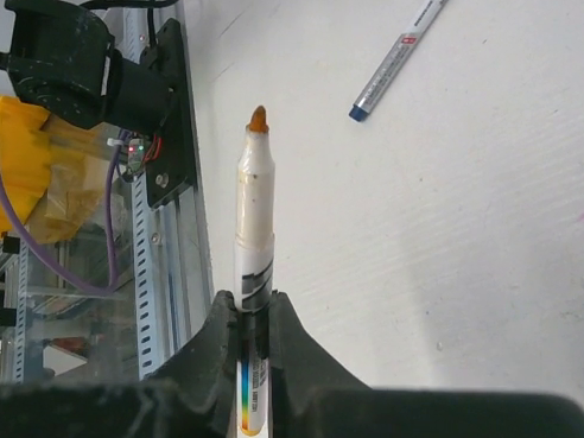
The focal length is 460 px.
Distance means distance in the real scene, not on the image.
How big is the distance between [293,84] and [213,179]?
105 millimetres

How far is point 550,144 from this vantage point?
21.6 cm

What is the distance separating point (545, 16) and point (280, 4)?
20.5cm

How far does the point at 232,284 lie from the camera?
13.60 inches

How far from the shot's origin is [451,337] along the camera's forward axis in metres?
0.227

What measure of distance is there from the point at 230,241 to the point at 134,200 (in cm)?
18.2

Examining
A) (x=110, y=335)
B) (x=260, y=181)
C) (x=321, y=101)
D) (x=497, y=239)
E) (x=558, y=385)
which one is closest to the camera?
(x=260, y=181)

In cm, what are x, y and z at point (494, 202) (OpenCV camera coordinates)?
(9.6, -0.8, 22.8)

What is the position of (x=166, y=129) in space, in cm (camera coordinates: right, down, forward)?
(-12.2, -8.6, 44.7)

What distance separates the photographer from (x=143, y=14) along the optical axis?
55.6 cm

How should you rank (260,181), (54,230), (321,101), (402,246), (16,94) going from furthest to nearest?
(54,230) → (16,94) → (321,101) → (402,246) → (260,181)

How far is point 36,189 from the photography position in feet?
2.257

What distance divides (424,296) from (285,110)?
0.173 meters

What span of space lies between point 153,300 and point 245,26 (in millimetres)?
257

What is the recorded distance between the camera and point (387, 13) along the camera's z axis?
296mm

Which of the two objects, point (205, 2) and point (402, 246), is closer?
point (402, 246)

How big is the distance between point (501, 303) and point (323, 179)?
0.438 ft

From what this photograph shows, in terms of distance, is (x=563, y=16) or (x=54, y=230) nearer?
(x=563, y=16)

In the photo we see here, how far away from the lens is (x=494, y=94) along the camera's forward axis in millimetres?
239

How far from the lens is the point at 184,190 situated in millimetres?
420

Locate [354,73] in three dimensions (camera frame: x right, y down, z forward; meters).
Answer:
(0.039, -0.093, 0.305)

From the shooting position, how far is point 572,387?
0.624 ft

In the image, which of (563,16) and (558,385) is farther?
(563,16)
